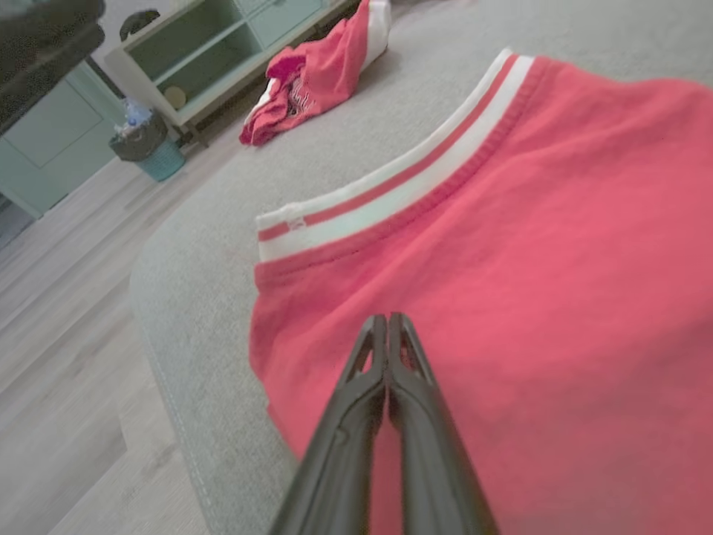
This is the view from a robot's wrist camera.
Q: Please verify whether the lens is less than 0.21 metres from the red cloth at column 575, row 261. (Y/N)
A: Y
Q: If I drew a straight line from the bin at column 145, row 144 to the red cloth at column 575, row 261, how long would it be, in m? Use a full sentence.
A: The red cloth at column 575, row 261 lies at a distance from the bin at column 145, row 144 of about 1.942 metres.
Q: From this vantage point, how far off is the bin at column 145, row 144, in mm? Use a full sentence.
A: In this image, the depth of the bin at column 145, row 144 is roughly 1686 millimetres.
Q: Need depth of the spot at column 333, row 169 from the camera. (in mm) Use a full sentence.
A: The z-distance from the camera to the spot at column 333, row 169 is 255 millimetres.
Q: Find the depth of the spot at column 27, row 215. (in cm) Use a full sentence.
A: The depth of the spot at column 27, row 215 is 260.3 centimetres.
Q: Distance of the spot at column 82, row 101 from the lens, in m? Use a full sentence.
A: The spot at column 82, row 101 lies at roughly 2.391 metres from the camera.
